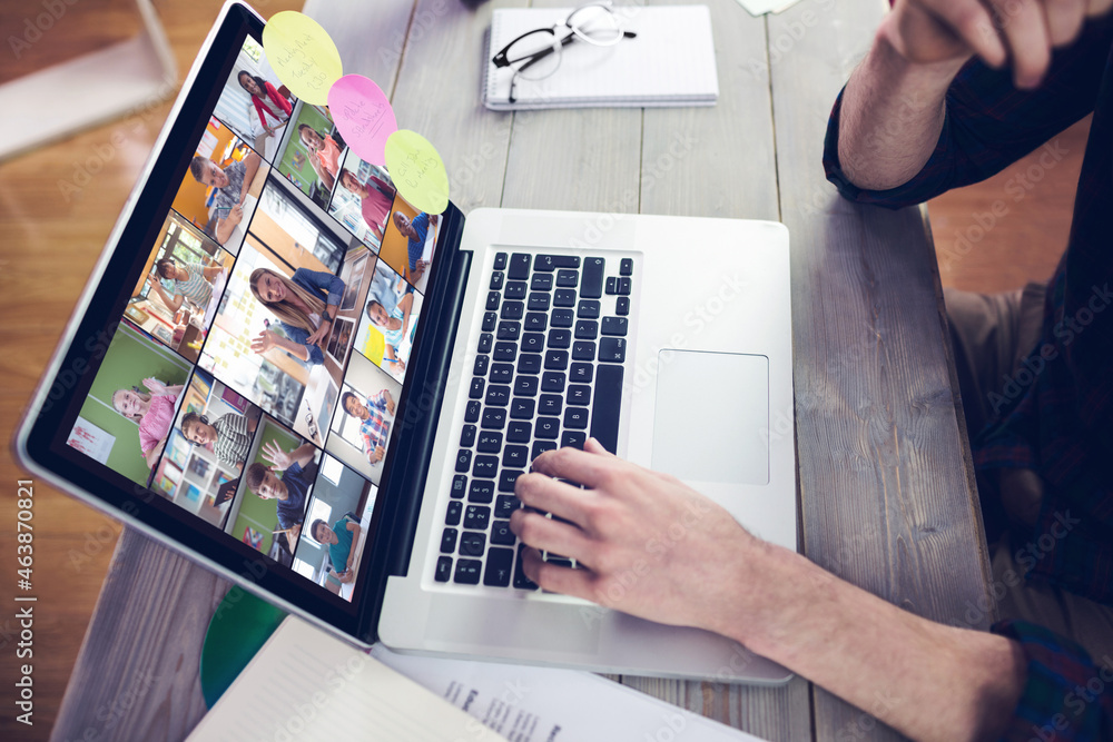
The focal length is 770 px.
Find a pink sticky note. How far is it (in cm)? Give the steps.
Location: (362, 116)
Edge pixels: (345, 75), (383, 164)
Apparent size = √((383 - 345)² + (164 - 75)²) = 97 px
Actual size ≈ 6.9 cm
Distance from the camera = focal length · actual size / apparent size = 770 · 6.9 / 97 = 54.8 cm
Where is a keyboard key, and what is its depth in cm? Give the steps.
Location: (607, 405)
Edge pixels: (606, 448), (609, 364)
Apparent size = √((609 - 606)² + (448 - 364)²) = 84 px
Actual size ≈ 6.4 cm
Distance from the camera = focal length · actual size / apparent size = 770 · 6.4 / 84 = 58.7 cm
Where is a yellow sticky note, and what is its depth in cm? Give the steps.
Location: (302, 56)
Edge pixels: (276, 13), (327, 102)
Apparent size = √((327 - 276)² + (102 - 13)²) = 103 px
Actual size ≈ 6.9 cm
Distance from the camera = focal length · actual size / apparent size = 770 · 6.9 / 103 = 51.6 cm
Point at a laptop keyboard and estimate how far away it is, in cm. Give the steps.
Location: (531, 399)
Edge pixels: (464, 583), (584, 259)
Apparent size = √((584 - 464)² + (583 - 259)²) = 346 px
Actual size ≈ 26.4 cm
Distance from the camera = focal length · actual size / apparent size = 770 · 26.4 / 346 = 58.8 cm
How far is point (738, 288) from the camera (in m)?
0.617
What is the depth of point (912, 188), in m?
0.625
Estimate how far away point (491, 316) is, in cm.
61.8
